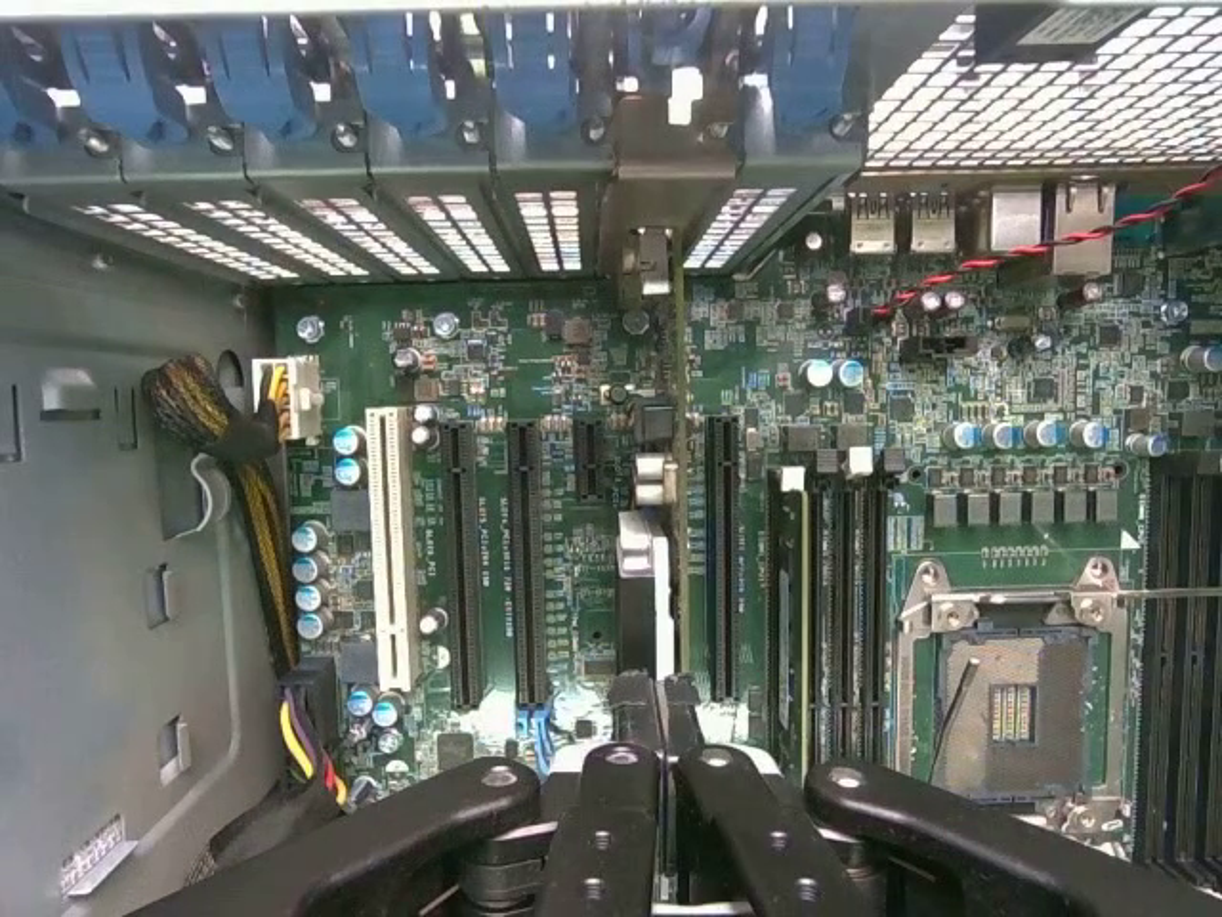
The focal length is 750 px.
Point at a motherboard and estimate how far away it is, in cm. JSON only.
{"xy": [774, 486], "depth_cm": 23.4}
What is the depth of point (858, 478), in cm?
22.6
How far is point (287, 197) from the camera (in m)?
0.134
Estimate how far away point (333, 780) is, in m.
0.199
